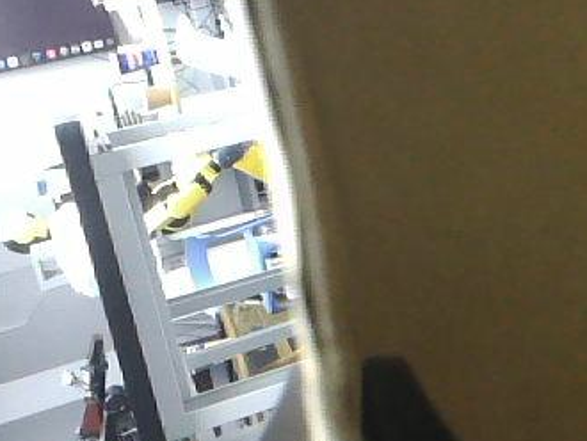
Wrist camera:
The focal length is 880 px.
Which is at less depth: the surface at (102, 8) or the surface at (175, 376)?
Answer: surface at (175, 376)
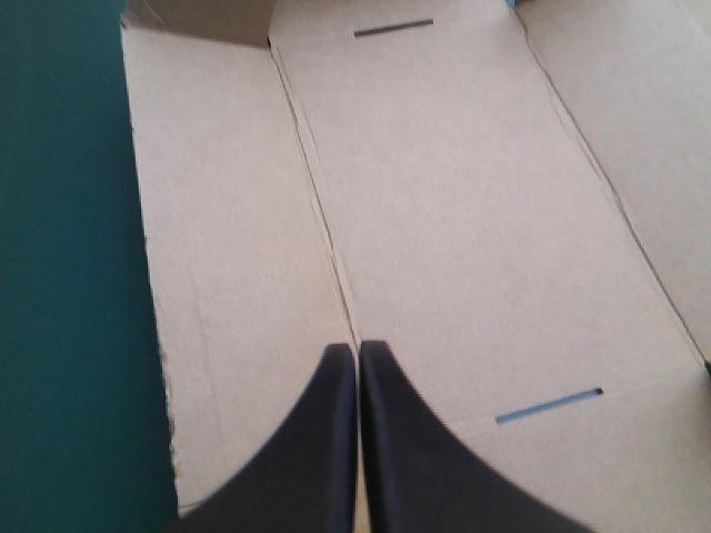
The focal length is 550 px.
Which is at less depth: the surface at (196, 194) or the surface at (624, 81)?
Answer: surface at (196, 194)
